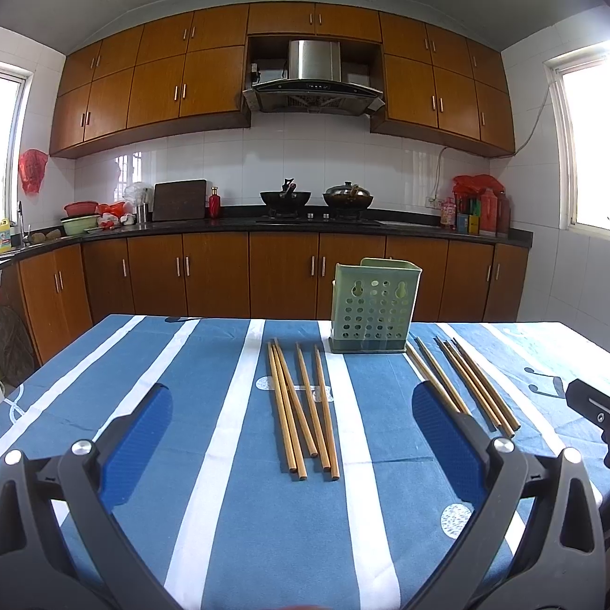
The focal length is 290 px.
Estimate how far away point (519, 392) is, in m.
0.323
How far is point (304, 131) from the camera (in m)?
1.837
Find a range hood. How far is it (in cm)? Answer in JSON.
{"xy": [314, 87], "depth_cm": 135.1}
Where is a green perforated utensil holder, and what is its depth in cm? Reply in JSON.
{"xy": [374, 293], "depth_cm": 42.4}
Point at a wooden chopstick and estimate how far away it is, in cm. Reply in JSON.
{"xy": [304, 371], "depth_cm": 39.6}
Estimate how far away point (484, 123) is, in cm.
144.2
